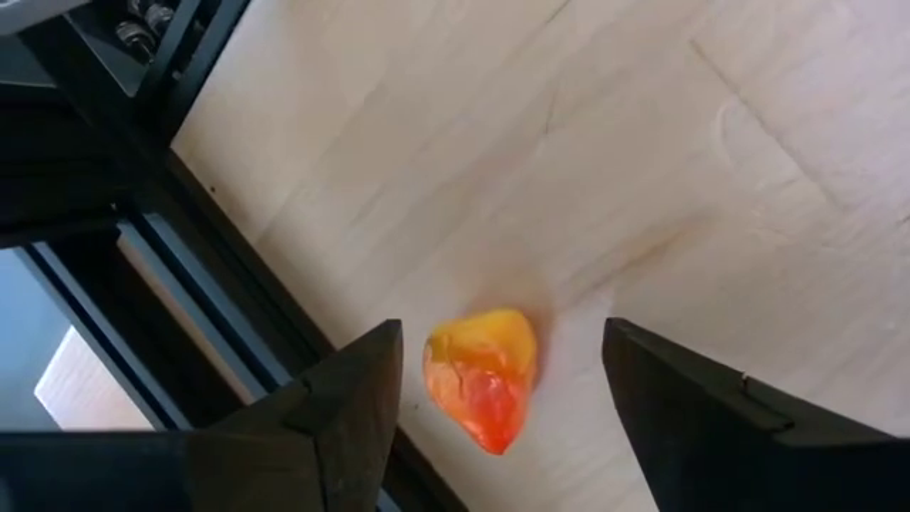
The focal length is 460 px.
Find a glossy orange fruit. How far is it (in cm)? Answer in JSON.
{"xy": [481, 347], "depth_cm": 11.0}
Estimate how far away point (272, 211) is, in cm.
15.0
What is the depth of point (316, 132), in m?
0.137
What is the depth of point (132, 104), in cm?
14.6
